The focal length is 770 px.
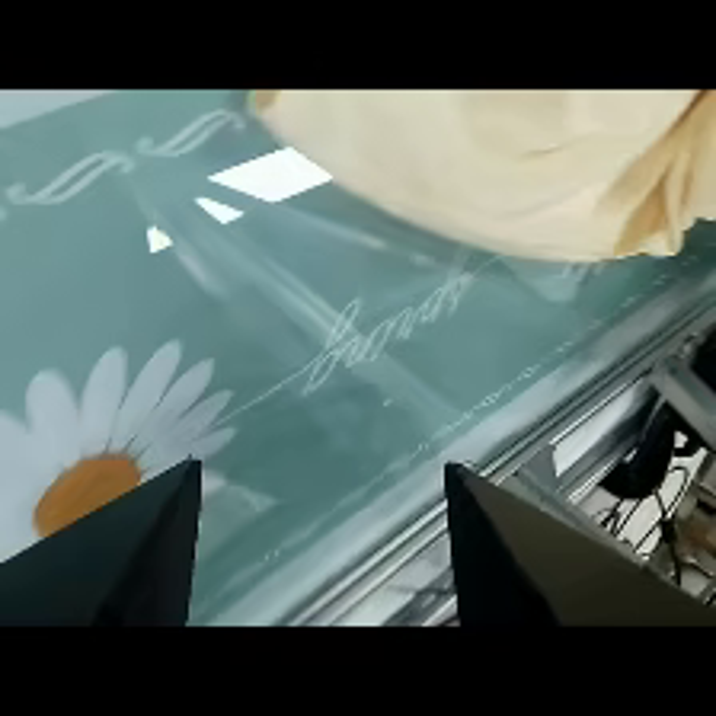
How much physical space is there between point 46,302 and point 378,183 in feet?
0.41

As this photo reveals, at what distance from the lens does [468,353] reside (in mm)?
404

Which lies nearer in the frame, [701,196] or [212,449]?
[212,449]

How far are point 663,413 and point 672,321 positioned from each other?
0.08 meters

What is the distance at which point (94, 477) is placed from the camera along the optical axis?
0.870 ft

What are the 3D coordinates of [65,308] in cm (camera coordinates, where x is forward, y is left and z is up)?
(22.0, 7.7, 1.8)

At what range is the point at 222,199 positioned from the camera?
0.24m

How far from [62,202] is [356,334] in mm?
150

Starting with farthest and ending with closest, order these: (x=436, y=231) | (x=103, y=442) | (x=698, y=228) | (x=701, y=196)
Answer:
(x=698, y=228) > (x=701, y=196) > (x=436, y=231) > (x=103, y=442)

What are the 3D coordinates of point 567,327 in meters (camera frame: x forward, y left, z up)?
(0.472, -0.144, 0.026)

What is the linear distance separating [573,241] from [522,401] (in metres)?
0.14

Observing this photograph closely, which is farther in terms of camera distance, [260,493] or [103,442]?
[260,493]

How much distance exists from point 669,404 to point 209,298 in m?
0.47

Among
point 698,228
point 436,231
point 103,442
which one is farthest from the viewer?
point 698,228

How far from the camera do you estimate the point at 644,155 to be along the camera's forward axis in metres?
0.38

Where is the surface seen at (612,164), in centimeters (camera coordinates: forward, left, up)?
(36.3, -13.2, 9.8)

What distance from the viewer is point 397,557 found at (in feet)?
1.63

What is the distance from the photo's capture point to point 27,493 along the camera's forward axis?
0.813ft

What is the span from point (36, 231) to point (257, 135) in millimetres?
72

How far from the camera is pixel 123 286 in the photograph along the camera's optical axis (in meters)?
0.23

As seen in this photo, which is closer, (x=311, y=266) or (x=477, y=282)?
(x=311, y=266)

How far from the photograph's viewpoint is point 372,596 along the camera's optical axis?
50.0 centimetres

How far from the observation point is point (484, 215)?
329mm
